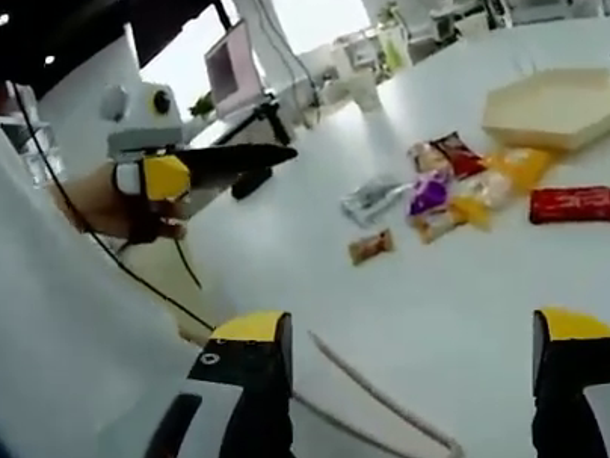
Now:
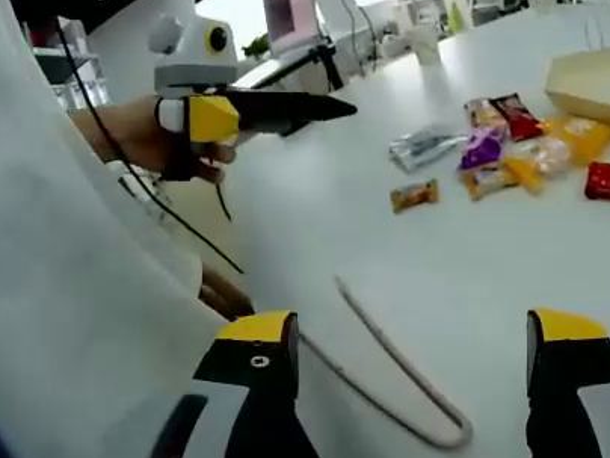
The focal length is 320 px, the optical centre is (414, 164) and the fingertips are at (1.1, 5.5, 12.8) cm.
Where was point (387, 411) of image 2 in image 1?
[373, 442]
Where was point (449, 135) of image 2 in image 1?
[395, 183]
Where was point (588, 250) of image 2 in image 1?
[538, 272]
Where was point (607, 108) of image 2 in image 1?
[542, 134]
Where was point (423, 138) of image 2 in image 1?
[372, 189]
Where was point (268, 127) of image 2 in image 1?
[218, 180]
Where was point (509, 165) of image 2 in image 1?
[456, 204]
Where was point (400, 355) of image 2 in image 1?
[381, 393]
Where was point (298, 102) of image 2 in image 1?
[243, 153]
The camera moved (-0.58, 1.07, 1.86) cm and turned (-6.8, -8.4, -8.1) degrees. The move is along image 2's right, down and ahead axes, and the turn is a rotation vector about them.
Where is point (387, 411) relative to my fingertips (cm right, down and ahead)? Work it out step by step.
Match in image 1: (373, 442)
Lens distortion: too large to triangulate
Depth ≈ 13.3 cm
Right of the camera ≈ -1.4 cm
Down from the camera ≈ 13.2 cm
From the fingertips = (right, down, depth) - fingertips = (-1.4, 13.2, 13.3) - (1.1, 5.5, 12.8) = (-2.5, 7.7, 0.5) cm
Would closing now pinch that exact spot? no
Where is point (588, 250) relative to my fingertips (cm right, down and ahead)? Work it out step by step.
Match in image 1: (538, 272)
Lens distortion: too large to triangulate
Depth ≈ 18.2 cm
Right of the camera ≈ 11.4 cm
Down from the camera ≈ 5.6 cm
From the fingertips = (right, down, depth) - fingertips = (11.4, 5.6, 18.2) - (1.1, 5.5, 12.8) = (10.3, 0.1, 5.4) cm
Would closing now pinch that exact spot? no
